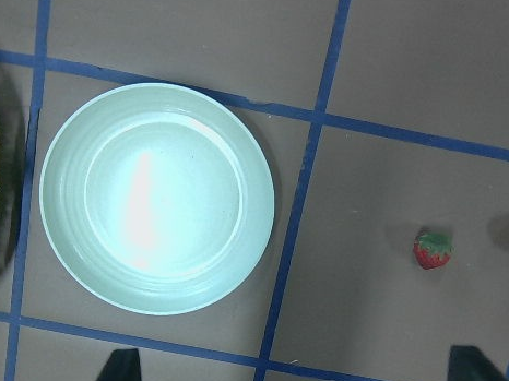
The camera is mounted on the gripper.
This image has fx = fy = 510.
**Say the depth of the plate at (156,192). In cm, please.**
approximately 44.4 cm

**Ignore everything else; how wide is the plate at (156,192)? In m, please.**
approximately 0.196 m

